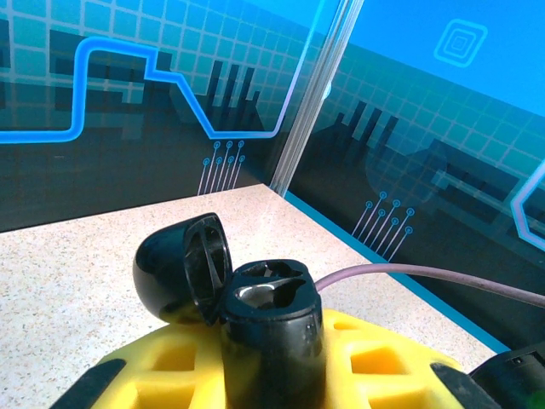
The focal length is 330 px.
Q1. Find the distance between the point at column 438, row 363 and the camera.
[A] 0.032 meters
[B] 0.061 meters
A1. [B] 0.061 meters

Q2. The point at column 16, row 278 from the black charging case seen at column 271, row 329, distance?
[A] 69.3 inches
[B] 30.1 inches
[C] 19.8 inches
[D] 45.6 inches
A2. [C] 19.8 inches

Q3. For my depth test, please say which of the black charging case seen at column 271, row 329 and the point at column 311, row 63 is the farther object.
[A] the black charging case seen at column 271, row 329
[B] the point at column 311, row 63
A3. [B] the point at column 311, row 63

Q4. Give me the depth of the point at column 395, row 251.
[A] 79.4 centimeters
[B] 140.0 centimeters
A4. [A] 79.4 centimeters

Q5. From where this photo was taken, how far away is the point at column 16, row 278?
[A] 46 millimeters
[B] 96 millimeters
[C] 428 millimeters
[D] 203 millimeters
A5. [C] 428 millimeters

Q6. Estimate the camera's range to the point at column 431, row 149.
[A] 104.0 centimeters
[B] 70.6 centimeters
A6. [B] 70.6 centimeters

